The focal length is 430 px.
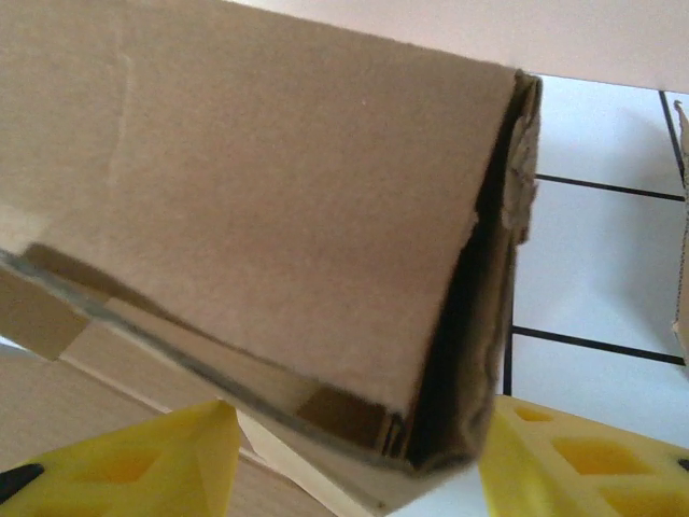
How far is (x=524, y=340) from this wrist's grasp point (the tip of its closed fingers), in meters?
0.131

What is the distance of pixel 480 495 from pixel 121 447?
0.141 metres

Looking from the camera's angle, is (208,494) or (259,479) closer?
(208,494)

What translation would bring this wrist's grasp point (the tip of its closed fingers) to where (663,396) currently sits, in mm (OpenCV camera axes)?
(136, 23, 89)

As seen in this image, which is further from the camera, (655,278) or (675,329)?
(655,278)

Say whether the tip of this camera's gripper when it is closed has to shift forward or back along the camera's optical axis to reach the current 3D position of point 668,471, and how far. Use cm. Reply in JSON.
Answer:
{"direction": "back", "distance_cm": 3.3}

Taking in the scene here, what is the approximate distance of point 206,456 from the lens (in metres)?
0.076

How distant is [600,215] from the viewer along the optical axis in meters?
0.232

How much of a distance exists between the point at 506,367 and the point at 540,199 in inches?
4.05

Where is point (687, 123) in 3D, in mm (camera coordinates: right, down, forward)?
(214, -87, 263)

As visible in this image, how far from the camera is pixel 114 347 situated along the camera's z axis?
203 millimetres

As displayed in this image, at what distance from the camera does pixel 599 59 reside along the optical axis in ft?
0.912

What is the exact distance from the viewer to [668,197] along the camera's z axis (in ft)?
0.784

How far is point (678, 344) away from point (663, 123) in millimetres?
157

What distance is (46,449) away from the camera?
0.171m

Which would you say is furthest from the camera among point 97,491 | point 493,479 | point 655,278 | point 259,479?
point 655,278

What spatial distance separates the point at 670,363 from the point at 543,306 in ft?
0.191

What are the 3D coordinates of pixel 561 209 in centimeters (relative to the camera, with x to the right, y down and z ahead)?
(12.0, -3.0, 23.4)

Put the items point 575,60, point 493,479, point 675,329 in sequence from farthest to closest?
point 575,60 > point 675,329 > point 493,479

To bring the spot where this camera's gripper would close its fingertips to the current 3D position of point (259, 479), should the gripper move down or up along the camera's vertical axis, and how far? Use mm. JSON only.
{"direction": "down", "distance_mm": 51}

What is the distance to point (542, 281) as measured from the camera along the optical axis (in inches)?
8.30

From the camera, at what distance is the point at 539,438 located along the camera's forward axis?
6.9cm

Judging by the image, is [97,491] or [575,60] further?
[575,60]

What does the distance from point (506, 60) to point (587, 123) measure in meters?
0.070

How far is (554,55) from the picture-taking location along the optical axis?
282 millimetres

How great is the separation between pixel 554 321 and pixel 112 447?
189 mm

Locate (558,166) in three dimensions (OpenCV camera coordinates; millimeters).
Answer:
(127, -57, 251)
